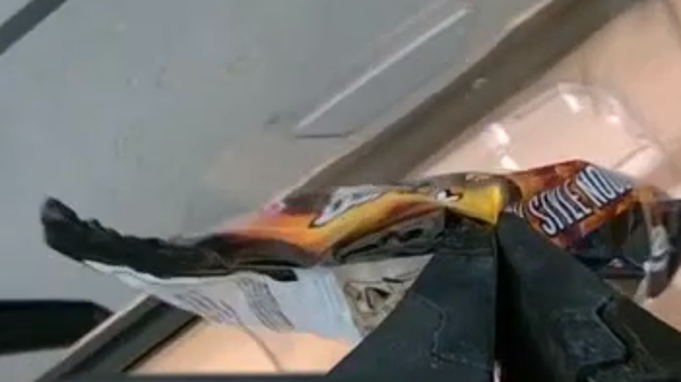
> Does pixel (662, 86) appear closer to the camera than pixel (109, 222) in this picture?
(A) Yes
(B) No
A
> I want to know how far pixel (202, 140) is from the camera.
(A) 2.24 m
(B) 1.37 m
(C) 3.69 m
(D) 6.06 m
B
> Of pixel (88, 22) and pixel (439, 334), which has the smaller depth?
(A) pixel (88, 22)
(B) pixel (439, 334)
B
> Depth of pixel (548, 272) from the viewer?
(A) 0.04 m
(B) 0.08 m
B
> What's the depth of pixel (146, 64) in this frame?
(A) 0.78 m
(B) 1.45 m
B
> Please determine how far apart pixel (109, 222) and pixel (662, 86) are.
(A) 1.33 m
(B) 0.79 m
A
